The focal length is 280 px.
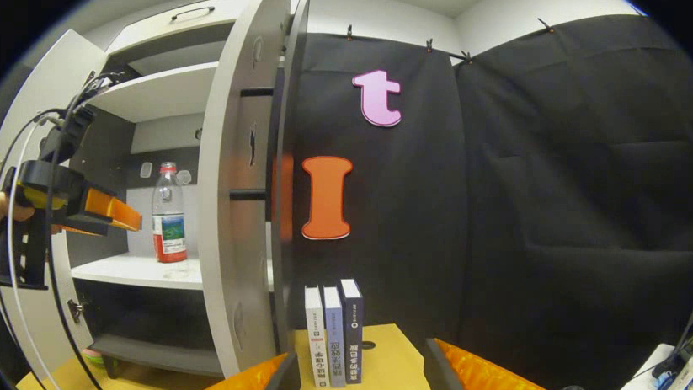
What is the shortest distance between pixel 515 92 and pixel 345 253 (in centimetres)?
95.2

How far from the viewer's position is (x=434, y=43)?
3.523 feet

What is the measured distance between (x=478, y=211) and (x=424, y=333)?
23.26 inches

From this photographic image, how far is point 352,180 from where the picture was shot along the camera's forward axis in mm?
912

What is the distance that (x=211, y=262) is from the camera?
15.7 cm

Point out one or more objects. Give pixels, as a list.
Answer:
- bottle [170,214]

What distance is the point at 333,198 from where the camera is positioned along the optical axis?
2.867 feet

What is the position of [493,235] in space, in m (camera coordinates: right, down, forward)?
(0.539, 0.150, 0.874)

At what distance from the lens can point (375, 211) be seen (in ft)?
3.00

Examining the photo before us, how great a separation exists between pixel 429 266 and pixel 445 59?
1047 mm

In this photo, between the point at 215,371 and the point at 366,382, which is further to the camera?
the point at 366,382

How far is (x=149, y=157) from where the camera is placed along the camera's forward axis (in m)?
0.63

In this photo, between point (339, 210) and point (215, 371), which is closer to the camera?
point (215, 371)

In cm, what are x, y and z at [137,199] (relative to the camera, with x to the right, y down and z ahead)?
(-60.5, -1.8, 61.2)

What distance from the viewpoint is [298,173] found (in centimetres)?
87.6

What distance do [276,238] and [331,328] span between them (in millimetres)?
277

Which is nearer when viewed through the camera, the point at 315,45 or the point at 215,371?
the point at 215,371

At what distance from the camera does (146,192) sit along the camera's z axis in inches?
24.40
